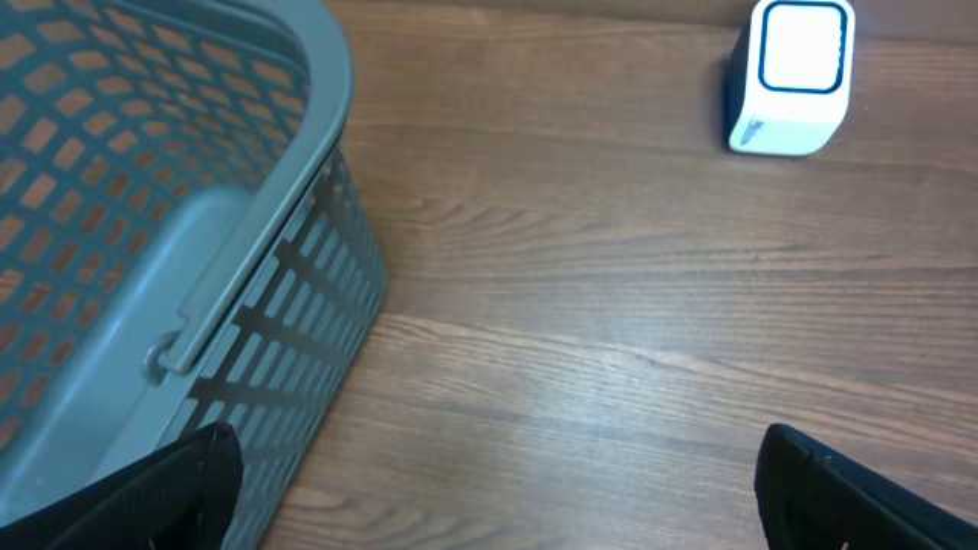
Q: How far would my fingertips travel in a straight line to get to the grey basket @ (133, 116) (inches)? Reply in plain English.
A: Measured from the fingertips, the grey basket @ (133, 116) is 17 in away.
